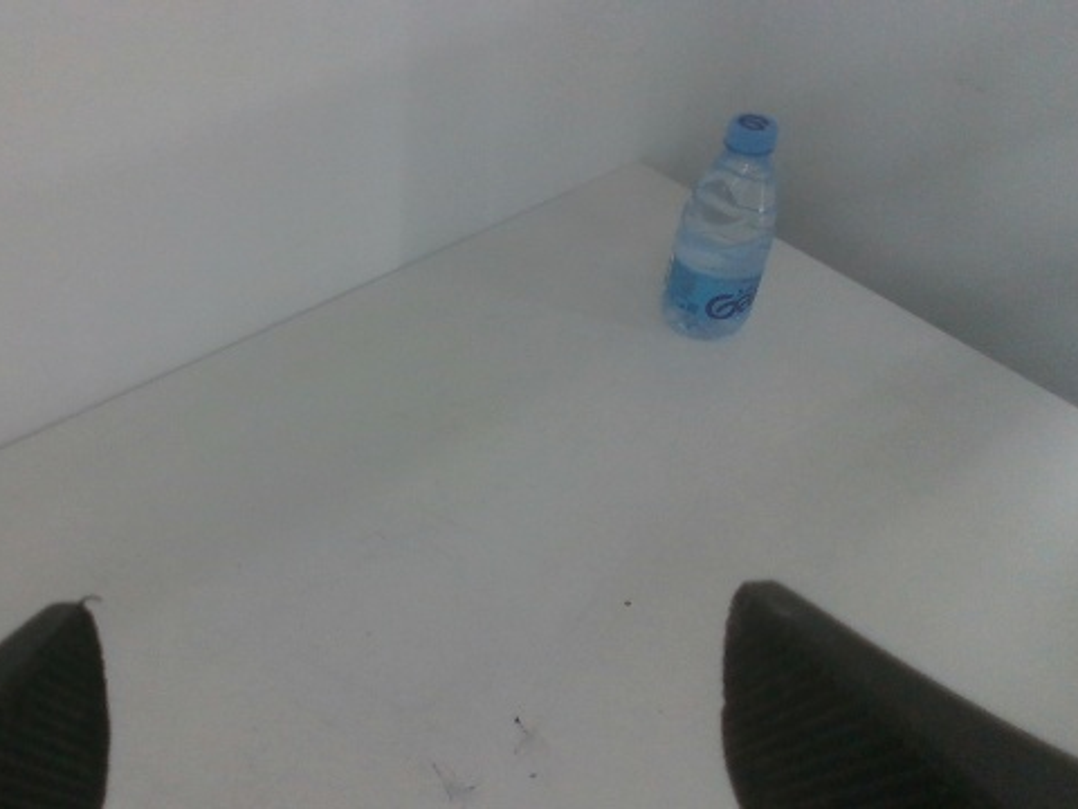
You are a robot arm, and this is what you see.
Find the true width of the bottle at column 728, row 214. I'd estimate 6.2 cm.
